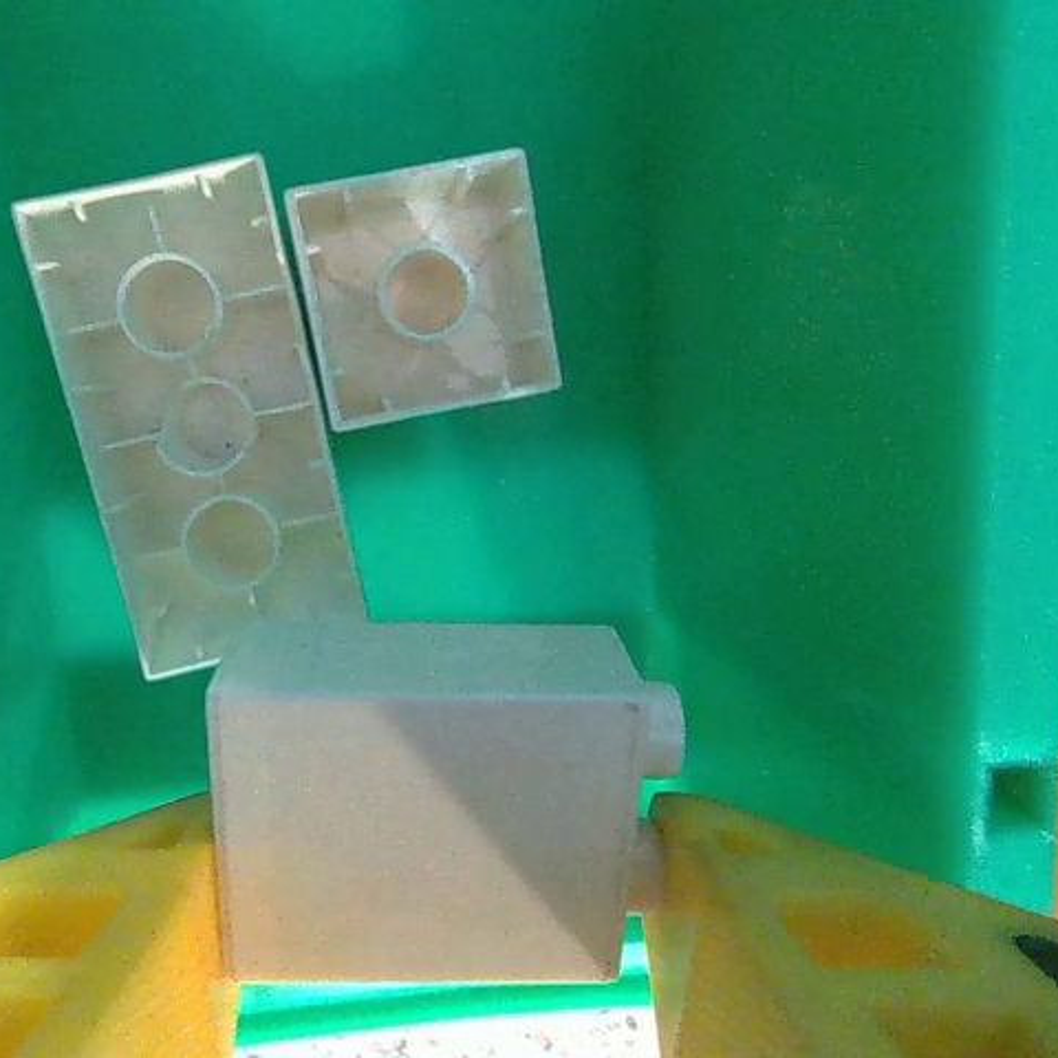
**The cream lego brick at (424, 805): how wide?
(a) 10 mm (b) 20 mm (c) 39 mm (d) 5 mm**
(c) 39 mm

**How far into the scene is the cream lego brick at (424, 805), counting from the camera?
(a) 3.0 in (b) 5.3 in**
(a) 3.0 in

